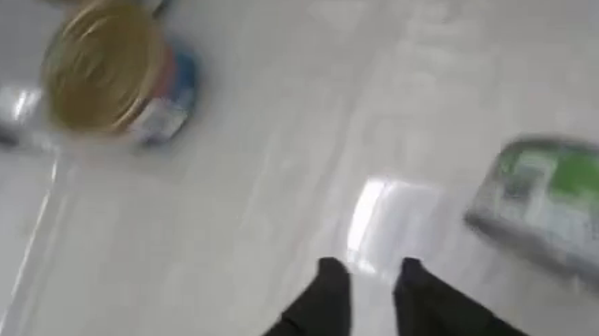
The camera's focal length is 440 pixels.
1. Which direction of camera yaw, left or right, would bring the gold lid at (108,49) closer to the middle of the image?
left
2. Gripper's leading side when heading for the gold lid, camera view: left or right?
left
